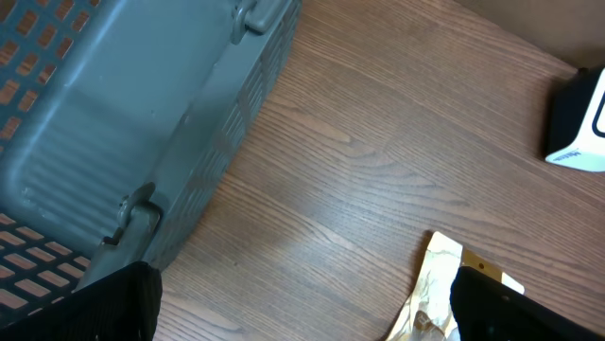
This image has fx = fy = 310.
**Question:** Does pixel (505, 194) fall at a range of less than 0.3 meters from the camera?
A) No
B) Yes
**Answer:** A

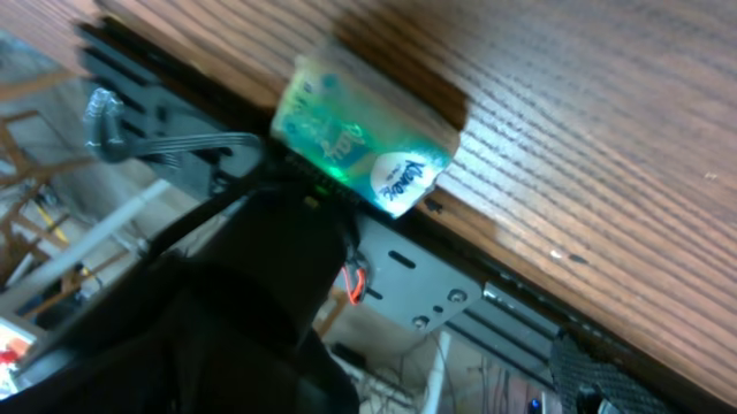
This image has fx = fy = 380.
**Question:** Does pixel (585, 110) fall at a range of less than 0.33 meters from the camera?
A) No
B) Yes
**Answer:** B

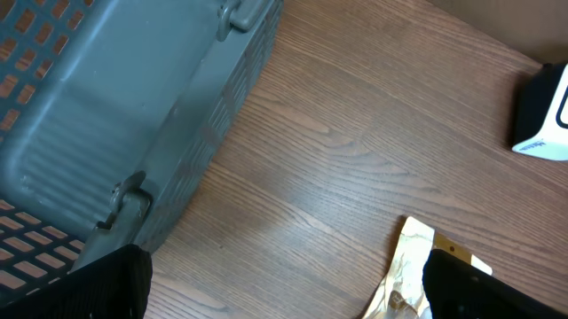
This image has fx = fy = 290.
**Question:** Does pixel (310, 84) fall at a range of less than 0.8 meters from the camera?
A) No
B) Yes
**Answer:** B

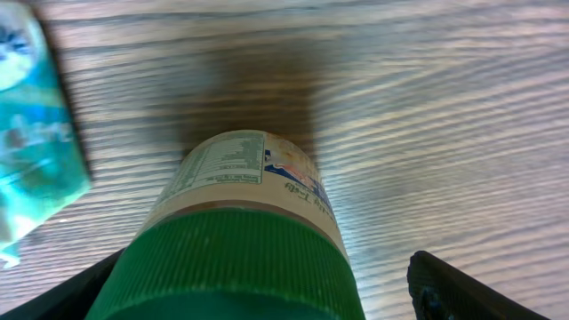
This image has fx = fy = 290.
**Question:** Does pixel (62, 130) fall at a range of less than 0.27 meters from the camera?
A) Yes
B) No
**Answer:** A

